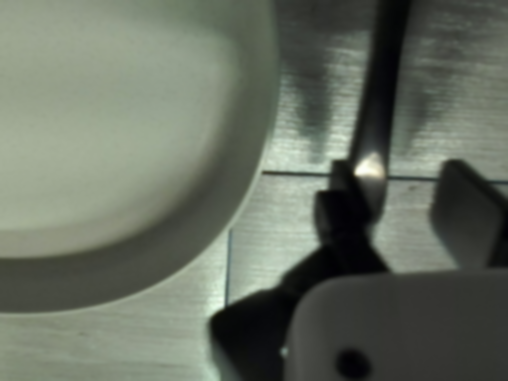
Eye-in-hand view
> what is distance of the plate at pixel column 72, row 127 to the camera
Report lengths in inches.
roughly 6.1 in
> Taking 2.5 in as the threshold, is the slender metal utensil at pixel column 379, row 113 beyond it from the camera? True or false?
true
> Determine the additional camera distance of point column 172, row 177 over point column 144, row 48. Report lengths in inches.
roughly 1.4 in
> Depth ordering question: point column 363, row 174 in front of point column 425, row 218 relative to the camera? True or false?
true
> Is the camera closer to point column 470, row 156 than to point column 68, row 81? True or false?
false
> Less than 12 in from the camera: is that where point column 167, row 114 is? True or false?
true
